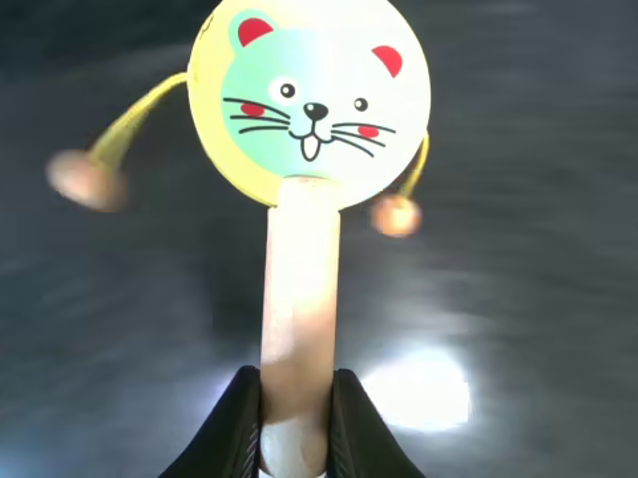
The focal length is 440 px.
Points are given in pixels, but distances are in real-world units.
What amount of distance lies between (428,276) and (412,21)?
12.8 cm

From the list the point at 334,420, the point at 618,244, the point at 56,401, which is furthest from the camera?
the point at 618,244

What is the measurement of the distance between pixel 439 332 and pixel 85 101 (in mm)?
205

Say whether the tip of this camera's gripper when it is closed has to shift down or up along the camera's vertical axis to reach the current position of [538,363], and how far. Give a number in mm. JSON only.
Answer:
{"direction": "down", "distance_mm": 27}

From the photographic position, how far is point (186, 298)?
0.203 m

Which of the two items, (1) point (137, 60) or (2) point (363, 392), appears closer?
(2) point (363, 392)

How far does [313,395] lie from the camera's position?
87 millimetres

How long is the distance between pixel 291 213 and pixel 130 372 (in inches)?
6.07

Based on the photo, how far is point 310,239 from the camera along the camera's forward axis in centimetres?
8.9

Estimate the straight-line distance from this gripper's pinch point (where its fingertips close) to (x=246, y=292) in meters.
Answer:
0.110

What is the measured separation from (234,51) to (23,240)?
176mm

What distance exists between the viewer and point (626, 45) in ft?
0.747

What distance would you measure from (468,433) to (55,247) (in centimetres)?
21.5

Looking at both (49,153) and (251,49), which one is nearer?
(251,49)

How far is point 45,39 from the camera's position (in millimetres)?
208

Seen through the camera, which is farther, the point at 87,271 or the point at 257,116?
the point at 87,271

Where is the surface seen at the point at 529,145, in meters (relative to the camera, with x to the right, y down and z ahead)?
(0.103, -0.046, 0.219)

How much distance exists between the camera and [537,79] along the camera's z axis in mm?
223

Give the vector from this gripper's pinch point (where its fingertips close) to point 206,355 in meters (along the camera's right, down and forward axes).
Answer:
(-0.048, 0.023, 0.103)

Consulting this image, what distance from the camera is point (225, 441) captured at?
69 mm

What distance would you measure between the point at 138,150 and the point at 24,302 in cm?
9.1

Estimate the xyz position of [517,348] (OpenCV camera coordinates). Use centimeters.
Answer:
(9.4, 5.2, 21.0)

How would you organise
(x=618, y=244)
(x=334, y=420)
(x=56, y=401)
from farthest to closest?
1. (x=618, y=244)
2. (x=56, y=401)
3. (x=334, y=420)

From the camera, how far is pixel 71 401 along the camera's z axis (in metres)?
0.197

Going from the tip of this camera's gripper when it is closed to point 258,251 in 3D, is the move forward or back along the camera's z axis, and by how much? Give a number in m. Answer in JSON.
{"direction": "forward", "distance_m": 0.107}

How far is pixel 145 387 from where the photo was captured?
0.199 meters

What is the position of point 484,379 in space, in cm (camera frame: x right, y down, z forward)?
(7.8, 6.6, 20.8)
